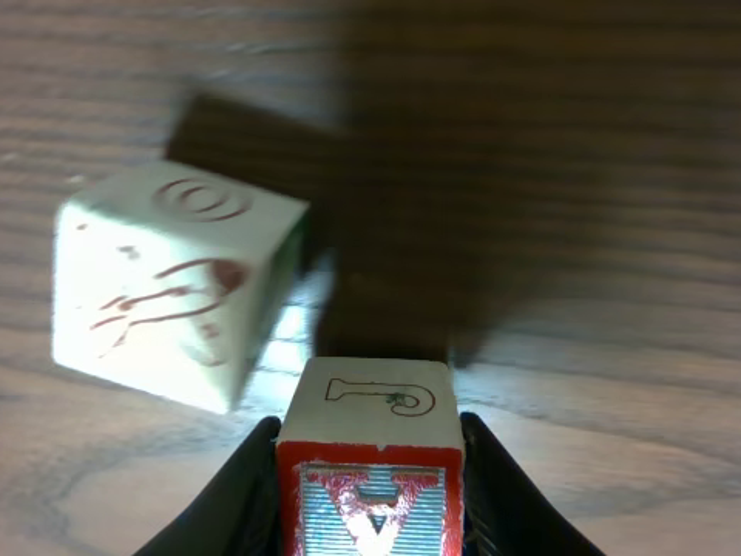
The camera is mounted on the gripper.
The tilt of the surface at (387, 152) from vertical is 90°.
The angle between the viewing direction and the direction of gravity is 24°.
